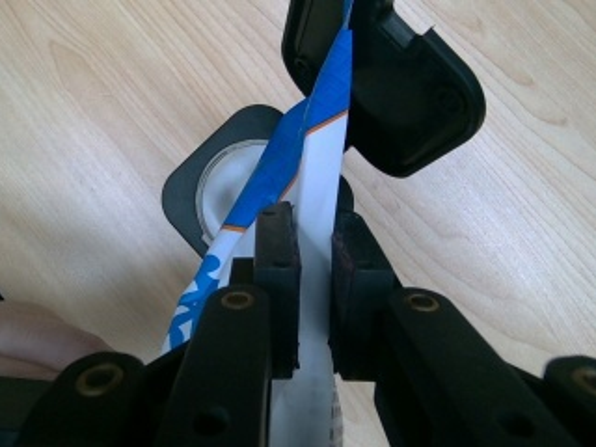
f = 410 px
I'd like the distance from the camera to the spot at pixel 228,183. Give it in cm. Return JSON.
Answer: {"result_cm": 18.7}
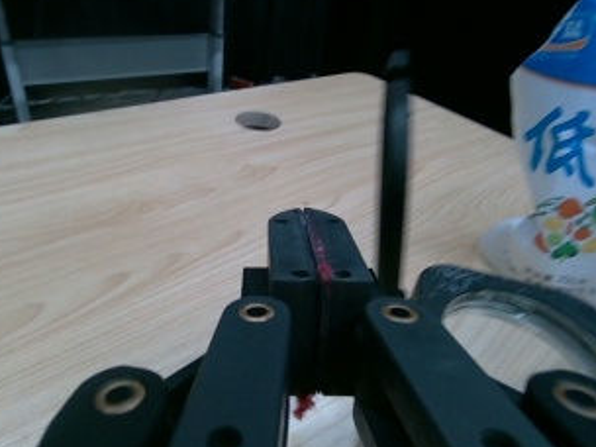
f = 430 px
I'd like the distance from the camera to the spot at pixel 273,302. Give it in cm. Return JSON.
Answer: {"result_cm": 7.4}
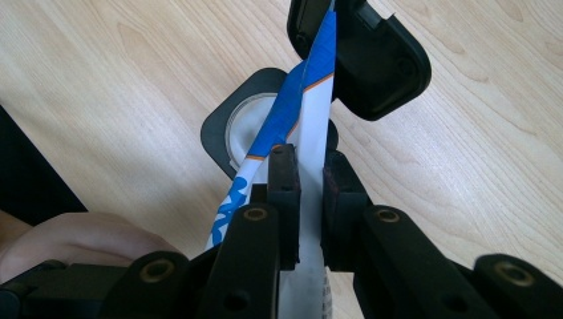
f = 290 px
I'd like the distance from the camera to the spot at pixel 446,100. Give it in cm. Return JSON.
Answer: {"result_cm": 26.1}
